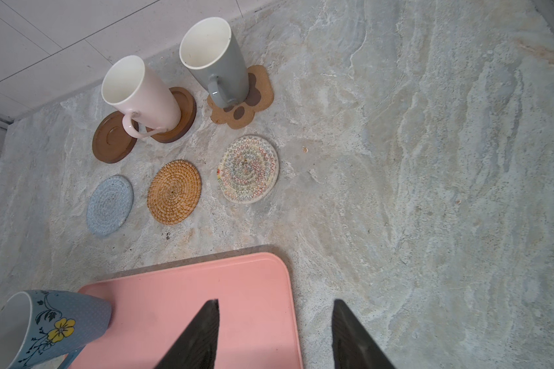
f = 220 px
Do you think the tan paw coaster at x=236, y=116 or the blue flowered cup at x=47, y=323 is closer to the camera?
the blue flowered cup
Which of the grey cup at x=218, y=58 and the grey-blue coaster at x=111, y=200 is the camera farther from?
the grey-blue coaster
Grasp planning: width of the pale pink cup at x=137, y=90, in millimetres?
77 mm
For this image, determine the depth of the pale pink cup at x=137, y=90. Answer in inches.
12.5 in
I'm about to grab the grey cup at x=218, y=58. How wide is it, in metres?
0.074 m
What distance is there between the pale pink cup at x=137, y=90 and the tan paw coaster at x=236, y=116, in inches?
5.9 in
